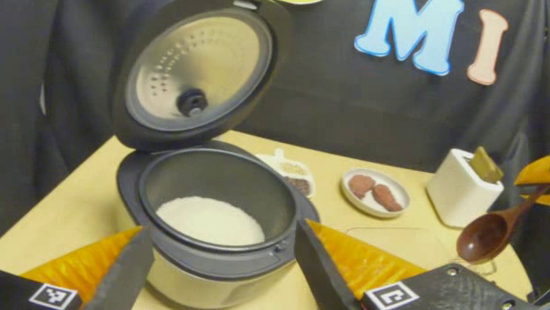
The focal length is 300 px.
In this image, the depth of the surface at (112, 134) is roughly 920 mm.
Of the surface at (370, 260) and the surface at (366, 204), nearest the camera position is the surface at (370, 260).
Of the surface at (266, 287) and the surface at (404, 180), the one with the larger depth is the surface at (404, 180).
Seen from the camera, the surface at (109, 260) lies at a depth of 102 mm.
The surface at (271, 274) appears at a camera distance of 313 mm.
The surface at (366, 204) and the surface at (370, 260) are 636 mm apart.
